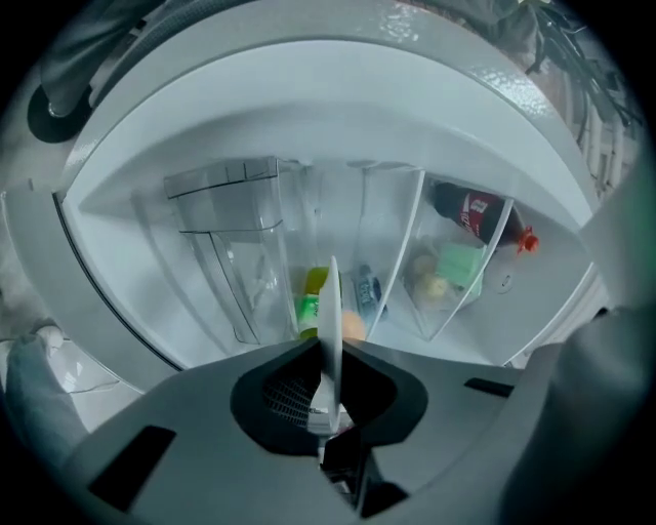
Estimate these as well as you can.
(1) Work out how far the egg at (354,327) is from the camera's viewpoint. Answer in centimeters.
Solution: 12.7 cm.
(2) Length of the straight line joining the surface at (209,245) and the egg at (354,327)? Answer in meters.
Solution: 0.194 m.
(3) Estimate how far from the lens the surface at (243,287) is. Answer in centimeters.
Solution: 21.6 cm.
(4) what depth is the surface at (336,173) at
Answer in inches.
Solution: 15.1 in.
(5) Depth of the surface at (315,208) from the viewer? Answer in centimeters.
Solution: 44.2 cm.
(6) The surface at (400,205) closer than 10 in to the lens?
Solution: Nope.
